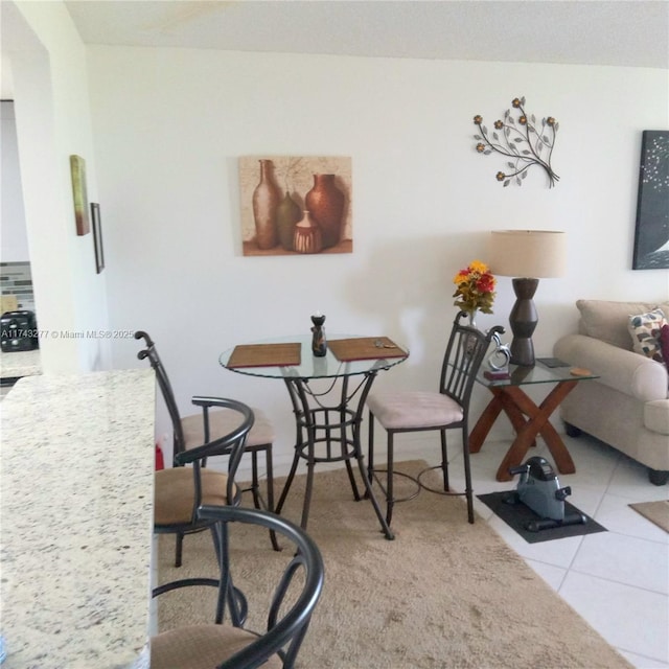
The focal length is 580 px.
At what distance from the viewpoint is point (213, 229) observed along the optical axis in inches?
126

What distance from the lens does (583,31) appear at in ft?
9.50

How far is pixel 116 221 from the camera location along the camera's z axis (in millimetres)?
3068

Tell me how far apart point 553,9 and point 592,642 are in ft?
8.51

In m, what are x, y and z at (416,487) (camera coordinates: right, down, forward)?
(0.45, 0.84, 3.17)

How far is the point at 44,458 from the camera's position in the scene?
1.44 metres

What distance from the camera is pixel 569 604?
2215mm

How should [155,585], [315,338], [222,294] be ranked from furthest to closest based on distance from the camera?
1. [222,294]
2. [315,338]
3. [155,585]

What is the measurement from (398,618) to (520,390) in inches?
62.7

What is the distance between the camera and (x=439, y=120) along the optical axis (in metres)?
3.36

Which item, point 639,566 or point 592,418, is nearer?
point 639,566

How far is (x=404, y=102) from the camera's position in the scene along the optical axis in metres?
3.30

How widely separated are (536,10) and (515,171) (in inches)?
41.5

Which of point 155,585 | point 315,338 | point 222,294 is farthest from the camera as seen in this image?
point 222,294

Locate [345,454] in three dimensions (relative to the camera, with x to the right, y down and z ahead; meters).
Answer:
(0.05, 0.56, 2.73)

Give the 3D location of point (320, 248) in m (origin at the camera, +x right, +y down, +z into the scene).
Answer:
(-0.08, -0.49, 3.32)

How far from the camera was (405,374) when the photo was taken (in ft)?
11.9

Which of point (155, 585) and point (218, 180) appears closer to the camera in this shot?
point (155, 585)

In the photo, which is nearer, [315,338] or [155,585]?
[155,585]

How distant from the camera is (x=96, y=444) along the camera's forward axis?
1.52 m

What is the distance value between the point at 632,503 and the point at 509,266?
139cm

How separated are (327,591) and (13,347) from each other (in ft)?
5.93

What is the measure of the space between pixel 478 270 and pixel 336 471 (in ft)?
4.62
